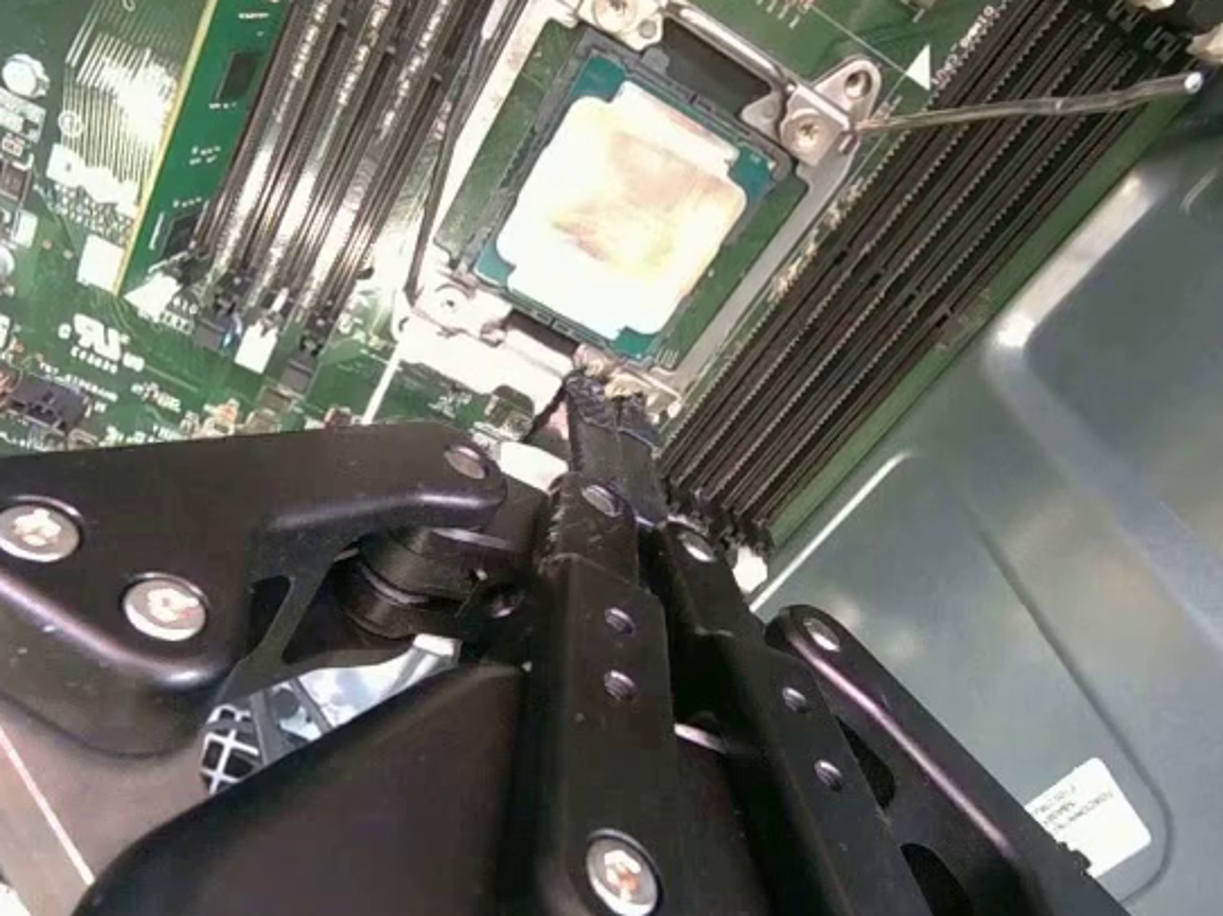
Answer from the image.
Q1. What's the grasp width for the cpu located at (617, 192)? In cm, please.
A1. Approximately 4.3 cm.

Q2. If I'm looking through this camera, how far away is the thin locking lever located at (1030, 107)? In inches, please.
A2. That's 7.1 in.

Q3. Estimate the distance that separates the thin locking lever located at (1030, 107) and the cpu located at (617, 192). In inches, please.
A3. Estimated: 3.3 in.

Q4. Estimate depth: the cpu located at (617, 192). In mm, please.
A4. It's roughly 187 mm from the lens.

